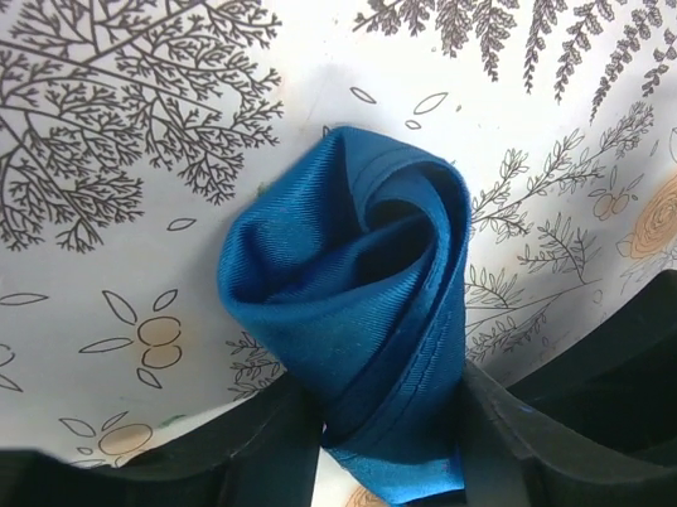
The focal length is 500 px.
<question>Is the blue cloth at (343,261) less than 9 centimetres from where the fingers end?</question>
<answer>yes</answer>
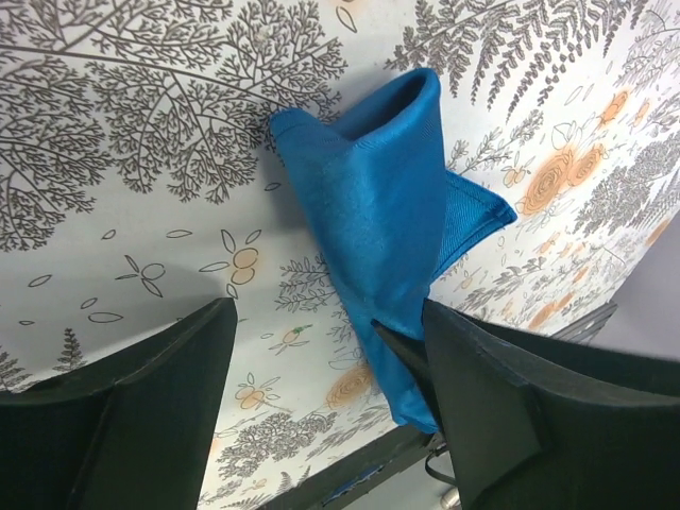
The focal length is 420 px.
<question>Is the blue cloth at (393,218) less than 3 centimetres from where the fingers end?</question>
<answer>no</answer>
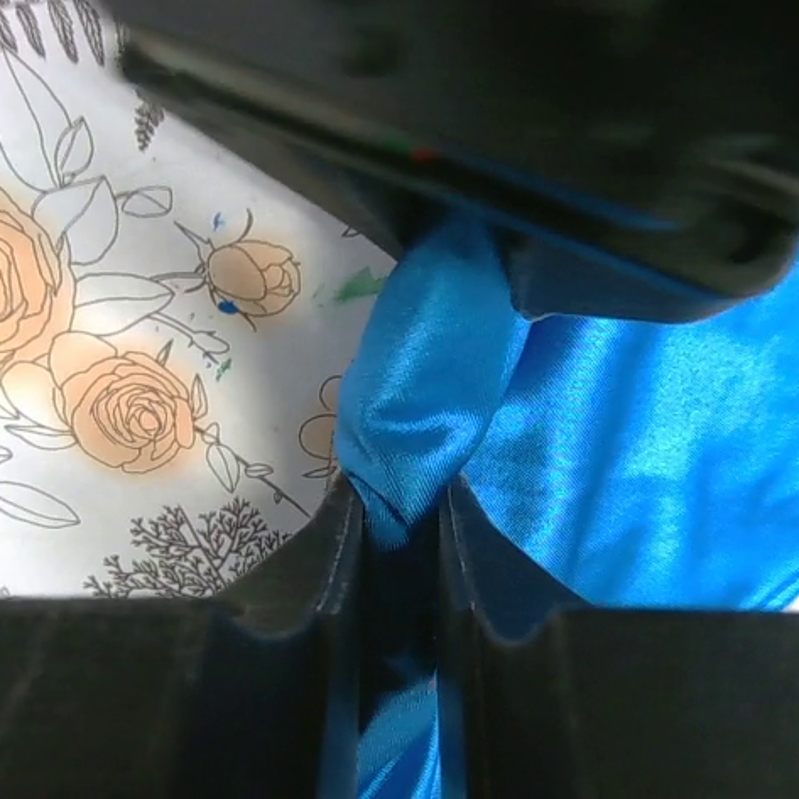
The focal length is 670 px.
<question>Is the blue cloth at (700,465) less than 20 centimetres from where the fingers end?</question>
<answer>yes</answer>
